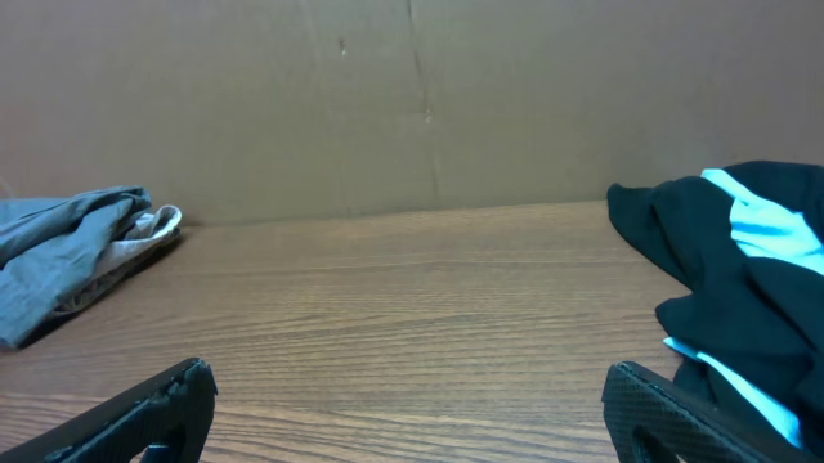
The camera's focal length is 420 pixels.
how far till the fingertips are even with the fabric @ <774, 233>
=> 280 millimeters.
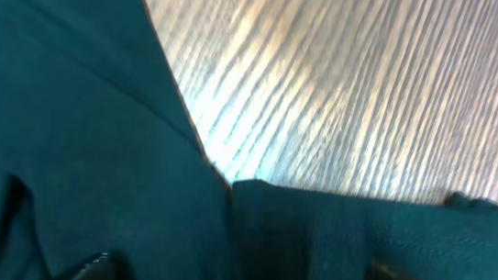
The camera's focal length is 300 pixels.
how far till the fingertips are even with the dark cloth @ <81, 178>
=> 50 millimeters.
